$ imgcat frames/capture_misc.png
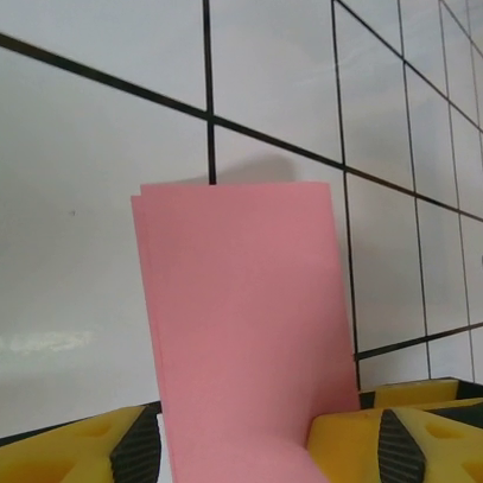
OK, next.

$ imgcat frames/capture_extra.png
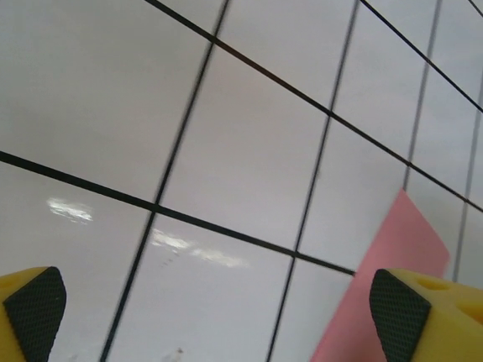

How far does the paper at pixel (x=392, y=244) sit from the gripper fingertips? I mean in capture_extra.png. 22.1 centimeters away.
